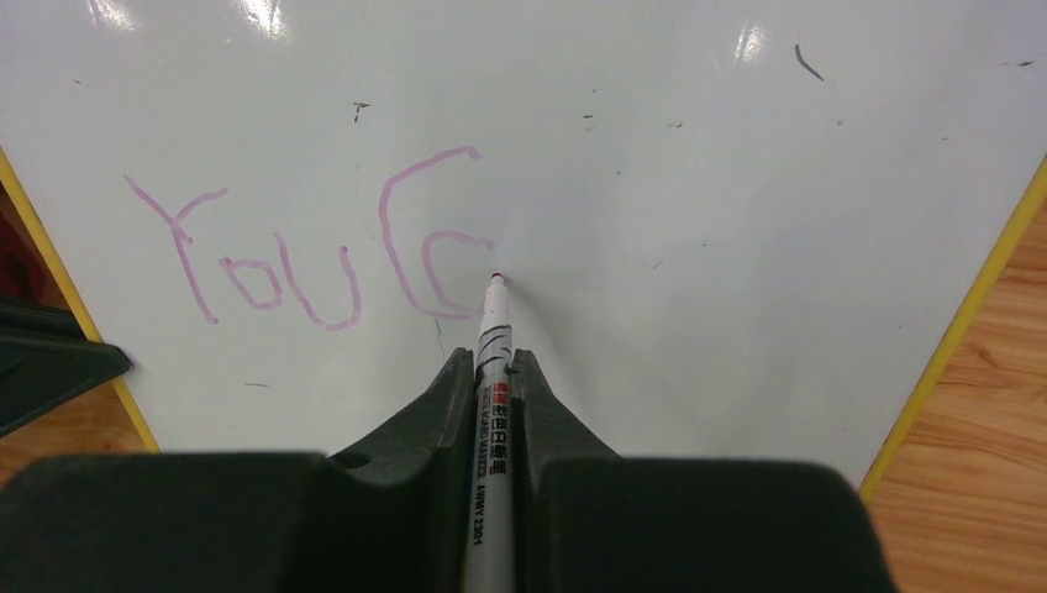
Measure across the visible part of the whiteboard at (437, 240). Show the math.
Real span ~ 33.7 cm
Edges: (52, 240), (994, 240)
Span in the image = 994 - 52 = 942 px
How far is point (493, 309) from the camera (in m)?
0.17
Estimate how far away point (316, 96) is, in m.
0.17
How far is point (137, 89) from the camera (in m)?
0.17
